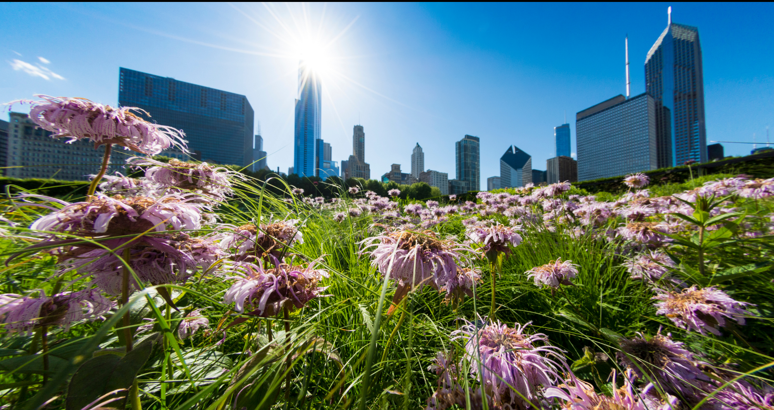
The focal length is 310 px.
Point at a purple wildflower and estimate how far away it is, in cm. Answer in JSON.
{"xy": [120, 216], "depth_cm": 12.5}
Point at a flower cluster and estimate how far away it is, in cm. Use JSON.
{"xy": [700, 308], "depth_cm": 18.9}
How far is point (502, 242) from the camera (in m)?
0.23
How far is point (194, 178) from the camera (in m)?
0.22
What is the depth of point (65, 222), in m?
0.12
